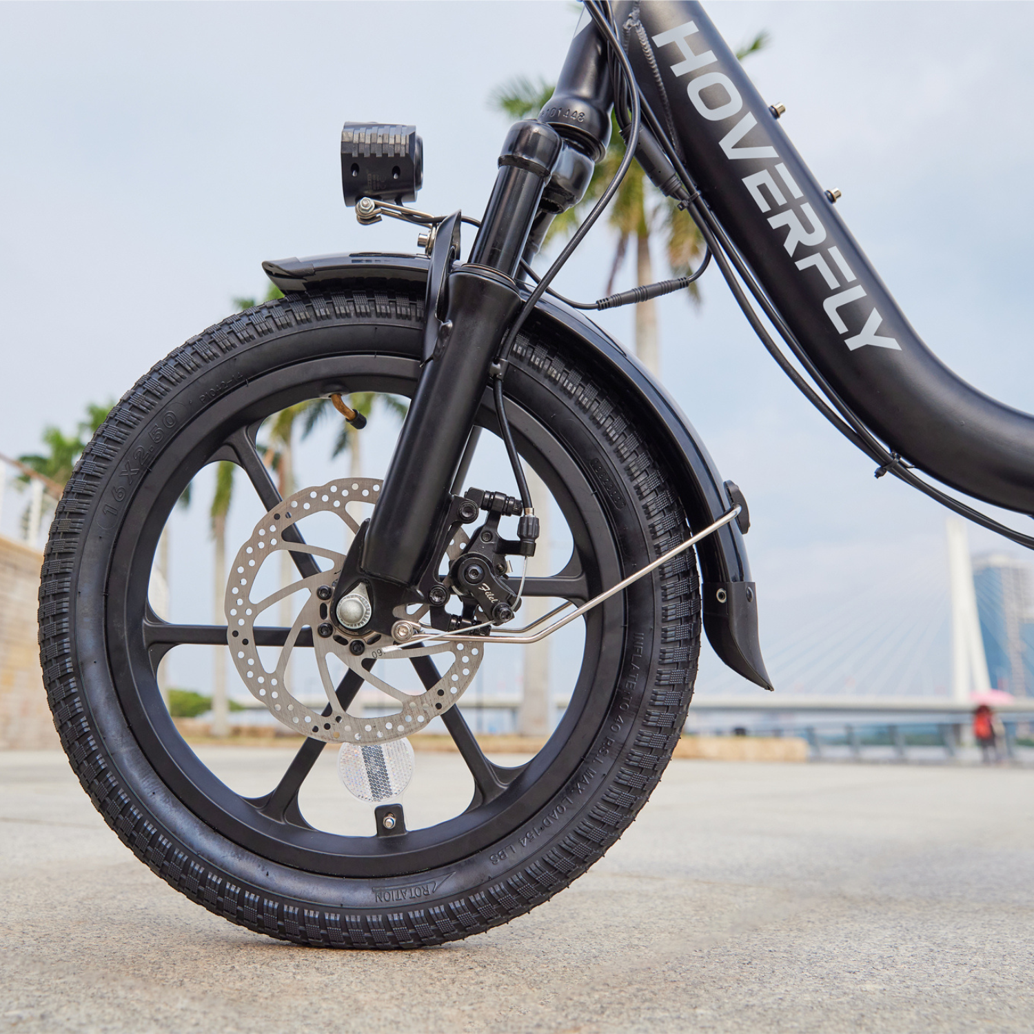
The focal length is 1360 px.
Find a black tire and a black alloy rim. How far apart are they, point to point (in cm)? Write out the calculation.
Black tire: pixel (220, 824), depth ≈ 85.4 cm
Black alloy rim: pixel (279, 804), depth ≈ 87.2 cm
Gap across the image ≈ 3.5 cm
Depth gap = 87.2 − 85.4 = 1.8 cm
Straight-line distance = √(gap across the image² + depth gap²) = √(3.5² + 1.8²) = 3.9 cm
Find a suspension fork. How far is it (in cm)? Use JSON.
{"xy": [488, 309], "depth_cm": 86.8}
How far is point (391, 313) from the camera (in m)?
0.892
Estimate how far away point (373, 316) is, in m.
0.893
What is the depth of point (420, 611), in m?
0.874
